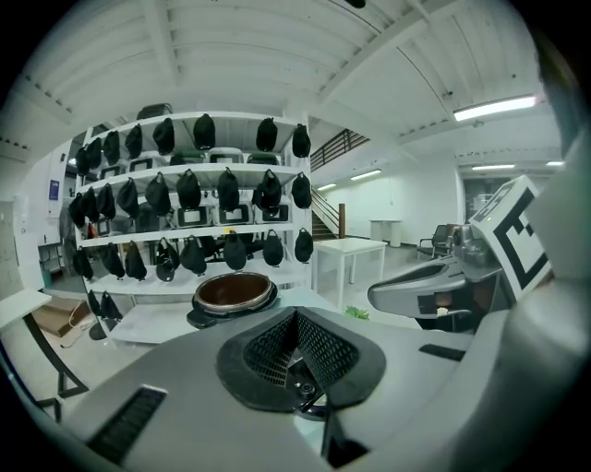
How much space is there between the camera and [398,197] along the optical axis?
11.167 ft

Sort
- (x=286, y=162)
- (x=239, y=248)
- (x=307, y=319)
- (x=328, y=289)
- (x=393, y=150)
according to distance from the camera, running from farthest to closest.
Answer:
(x=393, y=150), (x=328, y=289), (x=286, y=162), (x=239, y=248), (x=307, y=319)

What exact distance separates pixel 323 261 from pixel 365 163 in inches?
151.10

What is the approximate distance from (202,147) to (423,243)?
13.817ft

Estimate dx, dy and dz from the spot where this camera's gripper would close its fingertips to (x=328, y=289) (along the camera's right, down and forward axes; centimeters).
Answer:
(52.7, 75.0, 194.1)

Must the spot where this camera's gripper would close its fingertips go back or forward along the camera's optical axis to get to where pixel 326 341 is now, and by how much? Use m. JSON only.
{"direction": "back", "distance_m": 0.043}

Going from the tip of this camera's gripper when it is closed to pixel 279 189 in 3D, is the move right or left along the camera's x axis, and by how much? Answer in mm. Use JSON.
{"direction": "left", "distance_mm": 100}

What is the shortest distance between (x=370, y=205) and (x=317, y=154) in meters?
2.772

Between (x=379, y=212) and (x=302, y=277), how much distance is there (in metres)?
4.052

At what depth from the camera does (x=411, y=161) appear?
9.461 feet

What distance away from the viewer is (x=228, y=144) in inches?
45.51

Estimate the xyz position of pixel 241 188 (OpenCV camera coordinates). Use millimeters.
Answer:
(-552, -528, 1391)

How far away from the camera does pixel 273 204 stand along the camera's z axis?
3.020 ft

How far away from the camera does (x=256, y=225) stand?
0.919 metres

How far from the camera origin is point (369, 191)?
4186 mm

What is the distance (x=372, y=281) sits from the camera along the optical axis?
2140 mm

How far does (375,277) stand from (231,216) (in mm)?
2492

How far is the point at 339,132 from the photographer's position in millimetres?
3685

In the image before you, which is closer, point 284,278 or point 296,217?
point 284,278

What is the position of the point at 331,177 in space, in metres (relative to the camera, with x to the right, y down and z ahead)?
(1.492, -2.420, 5.213)

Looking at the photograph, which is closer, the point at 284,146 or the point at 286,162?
the point at 284,146

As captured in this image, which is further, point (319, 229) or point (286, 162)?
point (319, 229)

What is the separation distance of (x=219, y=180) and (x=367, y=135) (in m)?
2.763

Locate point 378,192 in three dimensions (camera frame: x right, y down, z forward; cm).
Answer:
(268.9, -146.3, 394.1)

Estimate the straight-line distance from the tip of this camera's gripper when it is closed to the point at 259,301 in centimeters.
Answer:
24.8

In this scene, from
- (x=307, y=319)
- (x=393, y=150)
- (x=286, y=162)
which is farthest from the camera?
(x=393, y=150)

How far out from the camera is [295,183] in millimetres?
926
